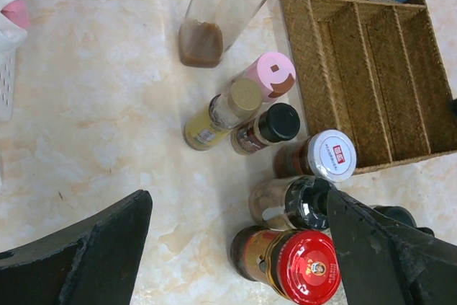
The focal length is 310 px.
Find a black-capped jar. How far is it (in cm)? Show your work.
Pixel: (273, 127)
Opposite edges: (260, 115), (270, 145)
Apparent size = √((270 - 260)² + (145 - 115)²) = 32 px
Real size ≈ 3.5 cm
Depth = focal length · real size / apparent size = 310 · 3.5 / 32 = 33.9 cm
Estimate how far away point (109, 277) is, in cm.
10.2
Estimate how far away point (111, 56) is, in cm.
37.3
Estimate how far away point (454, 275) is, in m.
0.062
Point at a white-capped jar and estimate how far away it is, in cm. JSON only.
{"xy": [322, 156], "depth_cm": 34.7}
